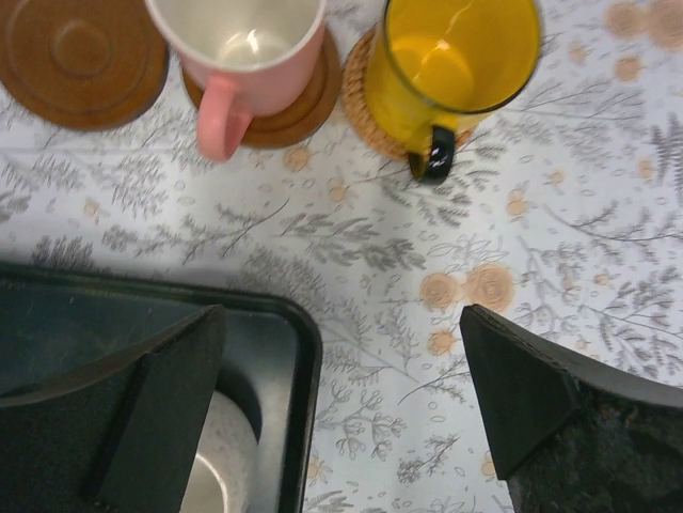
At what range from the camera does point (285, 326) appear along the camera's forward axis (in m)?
0.298

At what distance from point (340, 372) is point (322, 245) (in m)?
0.094

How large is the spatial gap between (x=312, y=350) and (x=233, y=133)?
5.78 inches

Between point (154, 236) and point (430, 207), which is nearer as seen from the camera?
point (154, 236)

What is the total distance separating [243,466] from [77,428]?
0.616ft

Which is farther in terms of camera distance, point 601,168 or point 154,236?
point 601,168

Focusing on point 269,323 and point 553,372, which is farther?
point 269,323

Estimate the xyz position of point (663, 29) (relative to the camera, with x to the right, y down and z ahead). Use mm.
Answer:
(257, -187, 334)

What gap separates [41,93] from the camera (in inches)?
10.58

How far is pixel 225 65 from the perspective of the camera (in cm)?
18.5

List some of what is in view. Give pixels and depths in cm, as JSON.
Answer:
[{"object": "yellow cup", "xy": [459, 52], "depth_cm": 29.2}, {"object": "pink cup", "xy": [241, 43], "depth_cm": 28.0}, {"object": "dark brown coaster", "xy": [313, 94], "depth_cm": 28.8}]

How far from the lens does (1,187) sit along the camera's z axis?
27.5 centimetres

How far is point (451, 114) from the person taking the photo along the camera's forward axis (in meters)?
0.220

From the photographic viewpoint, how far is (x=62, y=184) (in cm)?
28.0

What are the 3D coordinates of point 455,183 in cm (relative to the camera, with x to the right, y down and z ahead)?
(8.3, -5.9, 31.4)

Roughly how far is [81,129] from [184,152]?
65 mm

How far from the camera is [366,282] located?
0.307 metres

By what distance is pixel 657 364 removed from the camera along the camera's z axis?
337mm
